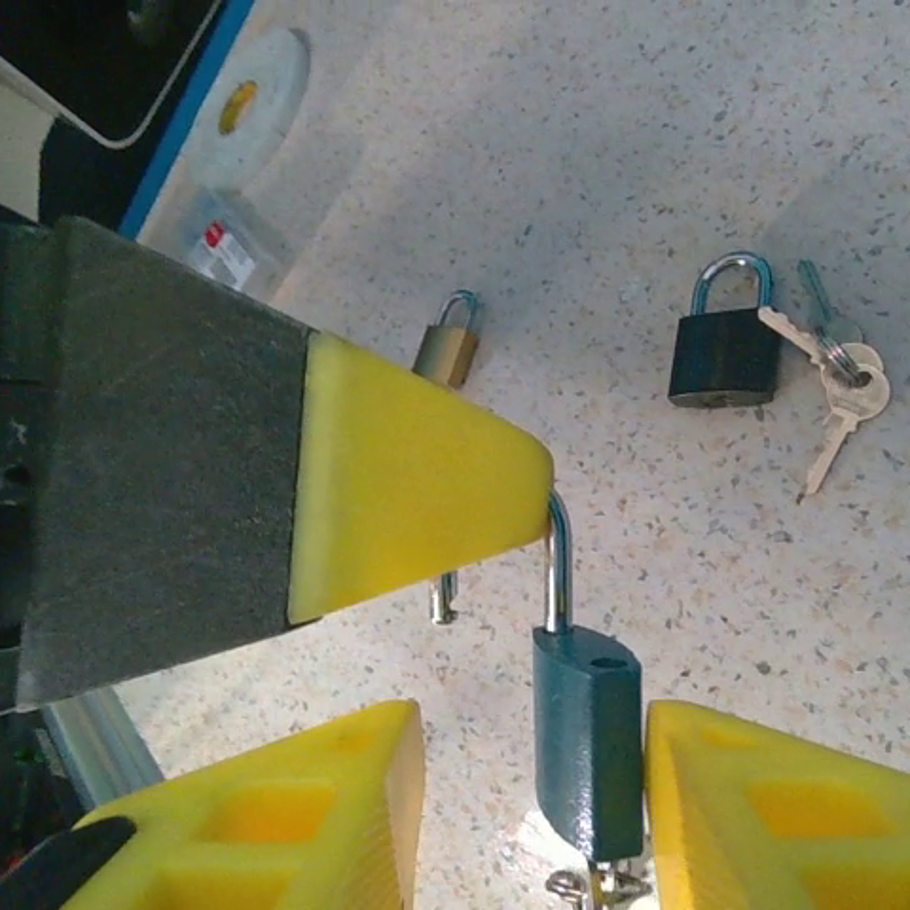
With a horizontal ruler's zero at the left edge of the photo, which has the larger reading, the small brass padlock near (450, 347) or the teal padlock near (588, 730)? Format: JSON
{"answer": "the teal padlock"}
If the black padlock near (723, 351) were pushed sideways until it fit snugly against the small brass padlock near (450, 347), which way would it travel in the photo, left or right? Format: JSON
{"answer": "left"}
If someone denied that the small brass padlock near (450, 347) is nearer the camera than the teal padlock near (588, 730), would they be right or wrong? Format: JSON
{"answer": "right"}
